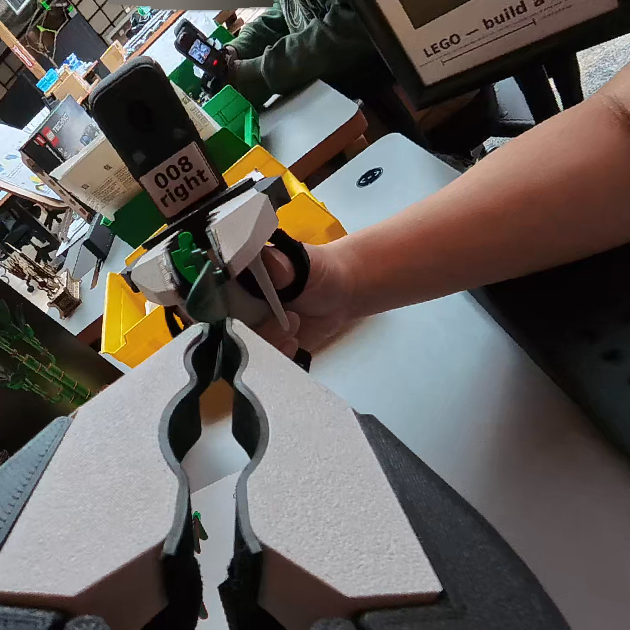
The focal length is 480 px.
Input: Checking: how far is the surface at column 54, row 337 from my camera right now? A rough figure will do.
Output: 0.46 meters
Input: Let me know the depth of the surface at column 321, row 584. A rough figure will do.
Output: 0.06 meters
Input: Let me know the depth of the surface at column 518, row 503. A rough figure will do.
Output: 0.30 meters
